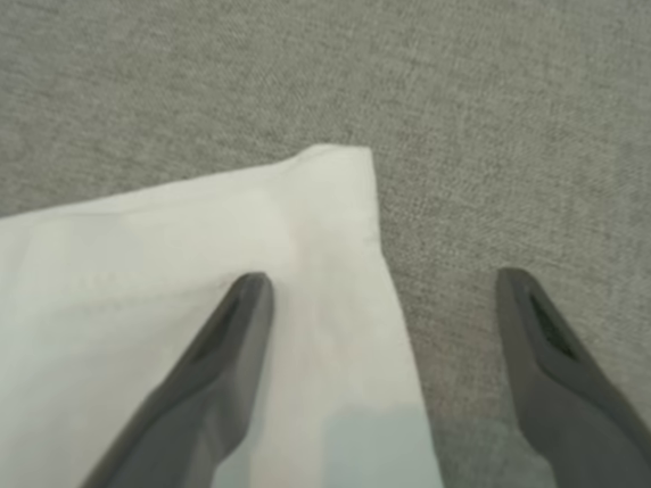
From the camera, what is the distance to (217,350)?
88mm

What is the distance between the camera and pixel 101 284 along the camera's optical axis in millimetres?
111

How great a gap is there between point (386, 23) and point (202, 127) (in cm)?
5.7

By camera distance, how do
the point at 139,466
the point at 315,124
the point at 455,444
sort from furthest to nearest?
the point at 315,124 → the point at 455,444 → the point at 139,466

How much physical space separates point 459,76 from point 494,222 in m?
0.041

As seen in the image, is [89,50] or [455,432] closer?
[455,432]

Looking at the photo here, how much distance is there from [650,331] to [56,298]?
12.1 cm

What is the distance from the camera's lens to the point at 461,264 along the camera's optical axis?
11.9cm

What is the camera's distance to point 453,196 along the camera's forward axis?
0.126 m

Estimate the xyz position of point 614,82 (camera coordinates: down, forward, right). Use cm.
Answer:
(-4.3, 14.3, 7.6)

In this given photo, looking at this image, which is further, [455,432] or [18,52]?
[18,52]

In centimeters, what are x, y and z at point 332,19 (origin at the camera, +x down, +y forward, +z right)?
(-5.9, 14.7, 0.2)

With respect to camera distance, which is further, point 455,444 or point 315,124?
point 315,124

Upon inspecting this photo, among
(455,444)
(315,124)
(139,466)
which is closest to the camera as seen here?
(139,466)

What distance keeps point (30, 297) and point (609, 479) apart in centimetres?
10.3

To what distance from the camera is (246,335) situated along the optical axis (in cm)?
9.1

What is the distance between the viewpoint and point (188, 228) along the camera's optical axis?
117mm

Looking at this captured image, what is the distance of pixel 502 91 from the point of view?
5.48 inches

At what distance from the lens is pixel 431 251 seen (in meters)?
0.120

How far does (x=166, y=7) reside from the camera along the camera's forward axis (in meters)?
0.146

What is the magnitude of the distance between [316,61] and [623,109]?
79 millimetres

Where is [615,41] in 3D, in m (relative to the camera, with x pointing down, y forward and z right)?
(-0.056, 0.150, 0.080)

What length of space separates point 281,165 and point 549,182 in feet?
0.203
